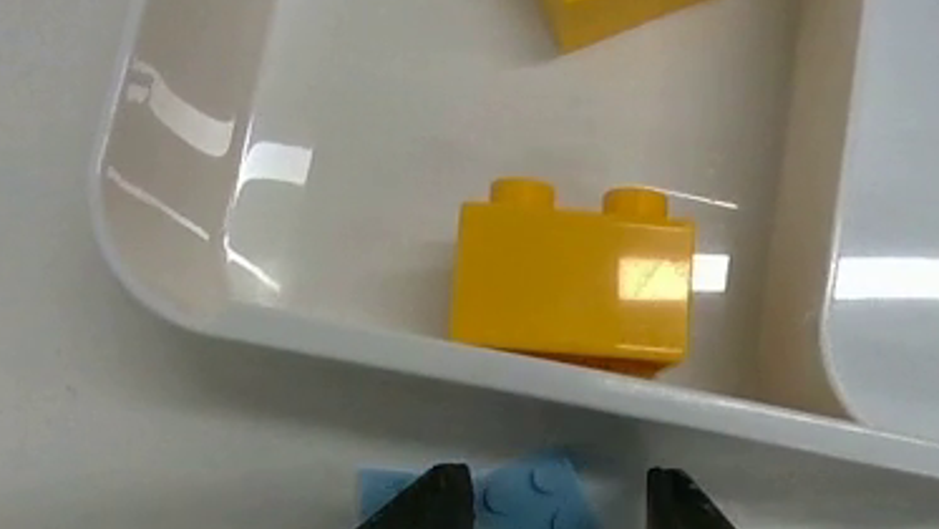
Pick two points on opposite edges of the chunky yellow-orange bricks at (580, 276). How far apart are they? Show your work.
Physical size ≈ 3.1 cm
Endpoints: (454, 266), (690, 286)
Size in the image = √((690 − 454)² + (286 − 266)²) = 237 px
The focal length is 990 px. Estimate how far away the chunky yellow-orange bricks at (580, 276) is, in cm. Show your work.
Distance from the camera = focal length × physical size ÷ size in the image = 990 × 3.1 ÷ 237 = 12.9 cm
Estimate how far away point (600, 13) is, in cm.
15.3
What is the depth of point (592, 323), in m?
0.129
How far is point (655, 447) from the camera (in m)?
0.163
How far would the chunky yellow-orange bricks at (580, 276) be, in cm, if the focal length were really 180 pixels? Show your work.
Distance from the camera = focal length × physical size ÷ size in the image = 180 × 3.1 ÷ 237 = 2.4 cm
